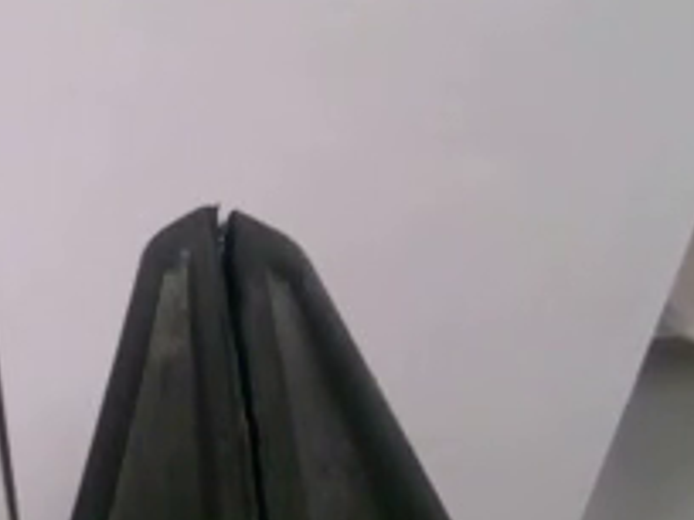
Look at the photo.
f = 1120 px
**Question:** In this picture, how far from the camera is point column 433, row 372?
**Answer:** 414 mm, roughly.

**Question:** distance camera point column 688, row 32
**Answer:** 345 mm from the camera.

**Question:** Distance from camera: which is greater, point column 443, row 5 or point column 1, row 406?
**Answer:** It's point column 1, row 406.

